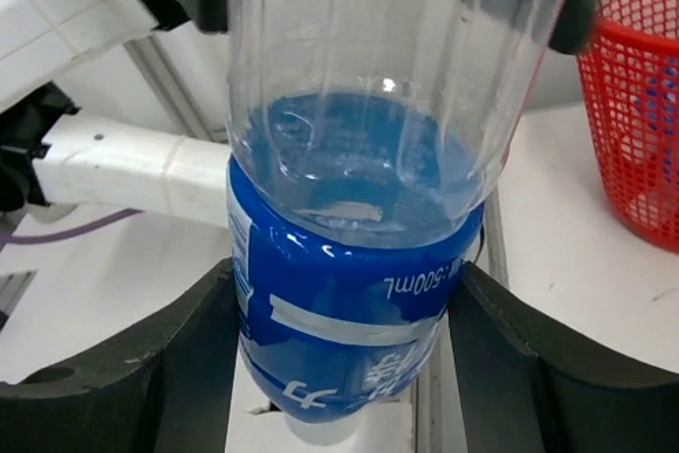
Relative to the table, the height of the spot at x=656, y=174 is 89 millimetres.
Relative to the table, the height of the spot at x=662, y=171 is 96 millimetres.
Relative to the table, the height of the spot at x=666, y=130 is 141 millimetres.
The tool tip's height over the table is 304 millimetres.
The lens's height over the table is 416 millimetres.
